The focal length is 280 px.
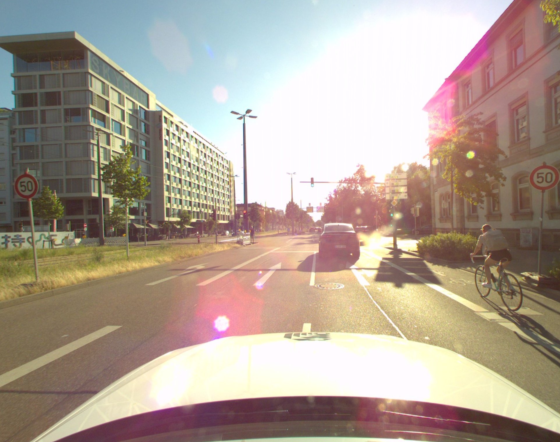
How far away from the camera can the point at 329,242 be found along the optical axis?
12.8 metres

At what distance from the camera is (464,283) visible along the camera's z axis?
711 centimetres

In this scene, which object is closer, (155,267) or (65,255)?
(155,267)

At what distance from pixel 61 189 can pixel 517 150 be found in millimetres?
64265

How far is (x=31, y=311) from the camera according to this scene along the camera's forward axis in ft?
18.6

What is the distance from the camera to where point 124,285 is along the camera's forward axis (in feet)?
26.5

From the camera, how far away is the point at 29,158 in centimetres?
5433

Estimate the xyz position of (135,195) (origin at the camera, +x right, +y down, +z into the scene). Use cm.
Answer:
(-708, -126, 1464)

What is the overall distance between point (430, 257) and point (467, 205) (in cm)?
965

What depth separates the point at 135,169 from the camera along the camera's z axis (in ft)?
48.2

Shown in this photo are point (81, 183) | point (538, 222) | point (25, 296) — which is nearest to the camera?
point (25, 296)

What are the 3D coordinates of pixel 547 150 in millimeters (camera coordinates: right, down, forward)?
(12173, -3176, 11887)

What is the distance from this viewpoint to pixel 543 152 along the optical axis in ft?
39.7

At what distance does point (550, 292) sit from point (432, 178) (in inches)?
831

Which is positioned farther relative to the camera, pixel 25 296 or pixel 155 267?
pixel 155 267

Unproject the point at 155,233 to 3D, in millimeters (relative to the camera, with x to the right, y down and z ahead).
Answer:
(-30002, 2986, 71820)

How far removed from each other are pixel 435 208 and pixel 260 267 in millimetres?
19913

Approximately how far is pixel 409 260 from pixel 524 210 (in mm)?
7676

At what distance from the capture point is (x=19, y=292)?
6697 mm

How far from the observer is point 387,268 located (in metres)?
9.90

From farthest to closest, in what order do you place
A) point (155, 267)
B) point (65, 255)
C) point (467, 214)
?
point (65, 255) > point (467, 214) > point (155, 267)

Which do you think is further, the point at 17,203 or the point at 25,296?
the point at 17,203

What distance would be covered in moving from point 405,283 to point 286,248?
14725mm
